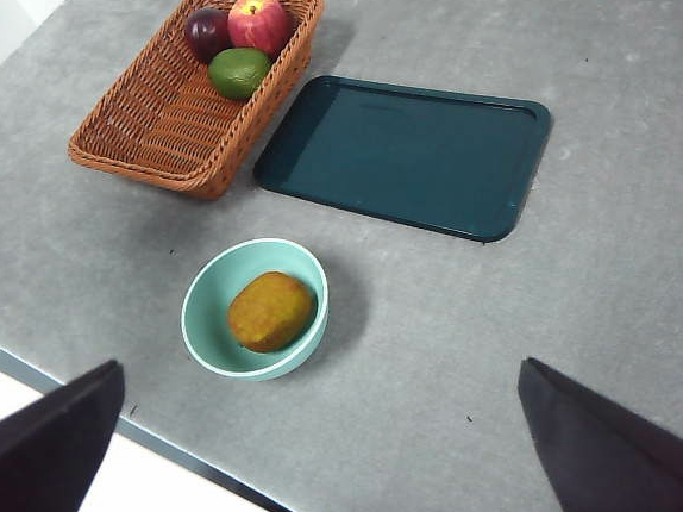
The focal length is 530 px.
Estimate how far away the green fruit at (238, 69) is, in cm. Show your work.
Physical size ≈ 6.2 cm
Opposite edges: (220, 94), (254, 48)
Size in pixels = √((254 - 220)² + (94 - 48)²) = 57 px
Depth = focal length × physical size / size in pixels = 530 × 6.2 / 57 = 57.6 cm
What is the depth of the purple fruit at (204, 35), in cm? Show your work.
Physical size ≈ 5.1 cm
Opposite edges: (186, 38), (227, 32)
Size in pixels = √((227 - 186)² + (38 - 32)²) = 41 px
Depth = focal length × physical size / size in pixels = 530 × 5.1 / 41 = 65.9 cm
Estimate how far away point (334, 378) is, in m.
0.428
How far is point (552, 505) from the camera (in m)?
0.346
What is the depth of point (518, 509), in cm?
35.0
